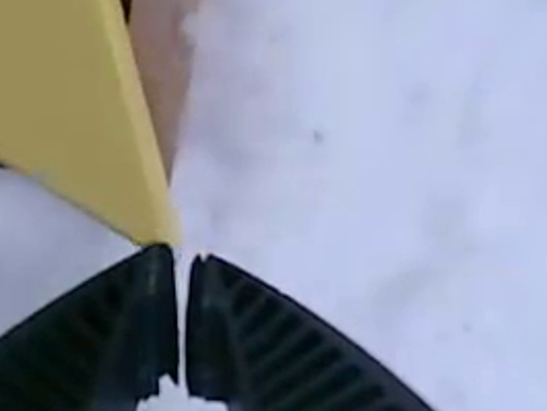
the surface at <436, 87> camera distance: 135 mm
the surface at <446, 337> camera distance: 152 mm
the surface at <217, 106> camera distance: 136 mm
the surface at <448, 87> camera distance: 135 mm
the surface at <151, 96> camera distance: 132 mm
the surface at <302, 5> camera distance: 130 mm
